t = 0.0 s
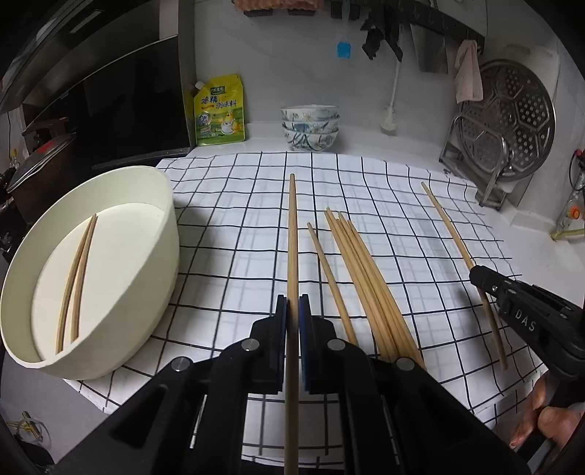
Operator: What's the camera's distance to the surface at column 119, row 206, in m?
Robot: 0.264
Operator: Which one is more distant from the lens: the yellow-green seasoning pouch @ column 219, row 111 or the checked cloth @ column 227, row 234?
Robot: yellow-green seasoning pouch
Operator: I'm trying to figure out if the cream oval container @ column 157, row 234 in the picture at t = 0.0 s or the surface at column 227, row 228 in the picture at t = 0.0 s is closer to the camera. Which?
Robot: cream oval container @ column 157, row 234 in the picture at t = 0.0 s
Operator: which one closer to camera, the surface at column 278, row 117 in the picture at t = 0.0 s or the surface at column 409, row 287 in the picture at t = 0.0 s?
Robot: surface at column 409, row 287 in the picture at t = 0.0 s
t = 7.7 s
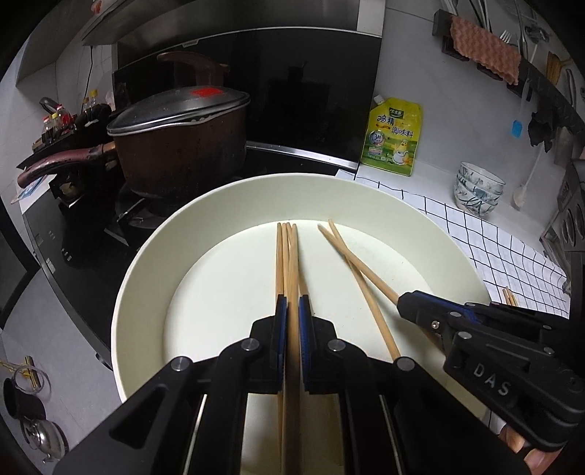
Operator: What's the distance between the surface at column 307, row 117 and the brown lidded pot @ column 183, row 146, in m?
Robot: 0.317
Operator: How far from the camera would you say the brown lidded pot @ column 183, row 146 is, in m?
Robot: 0.189
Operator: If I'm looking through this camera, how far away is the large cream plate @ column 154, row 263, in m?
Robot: 0.152
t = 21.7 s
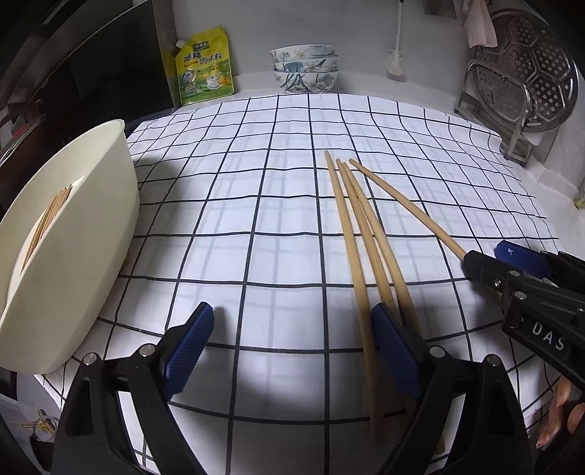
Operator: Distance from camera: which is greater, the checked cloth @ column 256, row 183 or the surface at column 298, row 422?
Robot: checked cloth @ column 256, row 183
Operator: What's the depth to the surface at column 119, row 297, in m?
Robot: 0.124
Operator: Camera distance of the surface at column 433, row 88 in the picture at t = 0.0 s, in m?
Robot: 0.374
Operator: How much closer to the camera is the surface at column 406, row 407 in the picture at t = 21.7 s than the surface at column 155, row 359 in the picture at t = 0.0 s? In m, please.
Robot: 0.068
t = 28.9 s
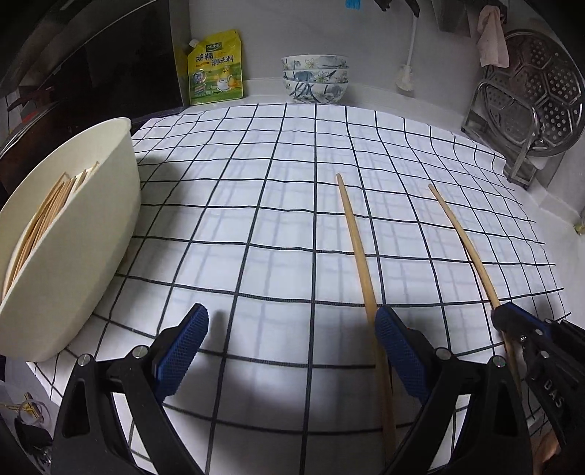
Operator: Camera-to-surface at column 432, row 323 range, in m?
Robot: 0.121
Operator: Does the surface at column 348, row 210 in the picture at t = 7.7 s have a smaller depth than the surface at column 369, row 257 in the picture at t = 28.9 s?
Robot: no
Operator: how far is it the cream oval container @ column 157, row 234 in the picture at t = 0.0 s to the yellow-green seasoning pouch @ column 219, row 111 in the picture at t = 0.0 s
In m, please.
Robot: 0.437
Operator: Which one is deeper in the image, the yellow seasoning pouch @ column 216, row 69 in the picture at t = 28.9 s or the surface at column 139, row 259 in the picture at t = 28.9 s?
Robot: yellow seasoning pouch @ column 216, row 69 in the picture at t = 28.9 s
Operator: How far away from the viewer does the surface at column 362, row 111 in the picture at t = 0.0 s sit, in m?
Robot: 0.455
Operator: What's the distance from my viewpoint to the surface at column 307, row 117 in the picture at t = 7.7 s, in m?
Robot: 0.416
